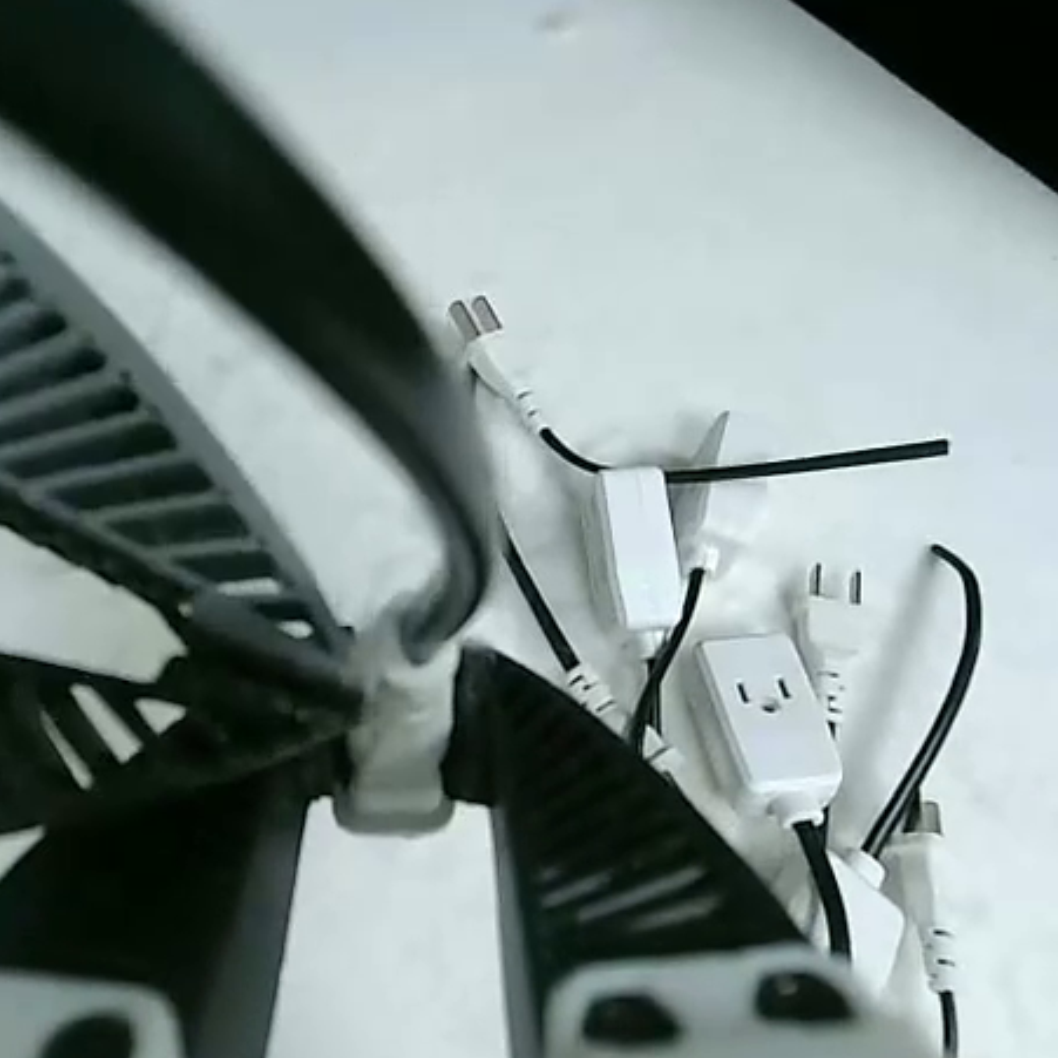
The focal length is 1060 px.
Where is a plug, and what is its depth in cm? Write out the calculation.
Location: (770, 742)
Endpoints: (733, 638), (799, 819)
Span in the image = sqrt((799 - 733)^2 + (819 - 638)^2) = 193 px
Real span: about 5.2 cm
Depth = focal length * real span / span in the image = 1060 * 5.2 / 193 = 28.6 cm
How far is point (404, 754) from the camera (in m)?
0.126
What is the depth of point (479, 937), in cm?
27.2
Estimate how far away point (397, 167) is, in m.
0.425
